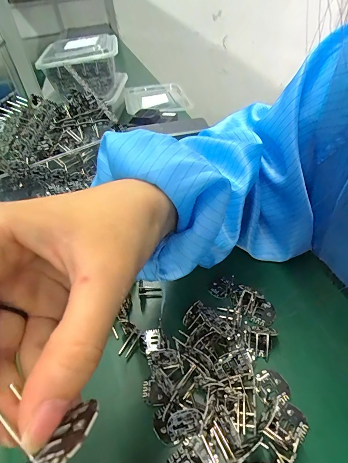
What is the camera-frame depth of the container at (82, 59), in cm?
59.7
